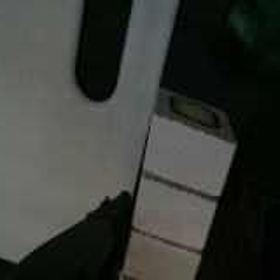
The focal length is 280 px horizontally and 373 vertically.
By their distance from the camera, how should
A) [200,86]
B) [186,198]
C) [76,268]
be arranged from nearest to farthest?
[76,268]
[186,198]
[200,86]

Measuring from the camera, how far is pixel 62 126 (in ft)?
0.491

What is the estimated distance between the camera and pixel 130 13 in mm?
131

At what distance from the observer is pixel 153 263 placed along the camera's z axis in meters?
0.122

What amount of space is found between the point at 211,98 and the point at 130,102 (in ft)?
0.136

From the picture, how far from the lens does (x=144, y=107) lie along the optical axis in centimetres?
14.1

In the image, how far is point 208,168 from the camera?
0.107 meters

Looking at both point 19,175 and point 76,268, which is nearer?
point 76,268

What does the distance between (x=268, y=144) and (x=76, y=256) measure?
11.0cm

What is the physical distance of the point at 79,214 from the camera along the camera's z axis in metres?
0.162

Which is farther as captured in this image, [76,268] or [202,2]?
[202,2]

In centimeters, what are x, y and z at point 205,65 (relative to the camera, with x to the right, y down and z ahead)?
(3.3, -2.8, 13.7)

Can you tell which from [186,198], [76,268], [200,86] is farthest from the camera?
[200,86]

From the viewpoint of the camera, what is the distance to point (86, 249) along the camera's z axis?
0.297 ft

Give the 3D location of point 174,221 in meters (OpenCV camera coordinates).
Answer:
(0.015, 0.026, 0.115)

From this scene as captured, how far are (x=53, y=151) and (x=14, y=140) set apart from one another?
0.068ft

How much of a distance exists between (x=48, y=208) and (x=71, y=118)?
0.045m

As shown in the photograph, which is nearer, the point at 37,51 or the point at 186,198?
the point at 186,198

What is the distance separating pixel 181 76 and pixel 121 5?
37 mm

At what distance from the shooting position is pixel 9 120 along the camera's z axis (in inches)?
6.01

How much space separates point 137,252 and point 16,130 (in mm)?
82

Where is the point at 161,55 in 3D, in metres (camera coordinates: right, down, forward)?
(0.011, -0.030, 0.134)

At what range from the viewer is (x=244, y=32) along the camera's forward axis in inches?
4.97
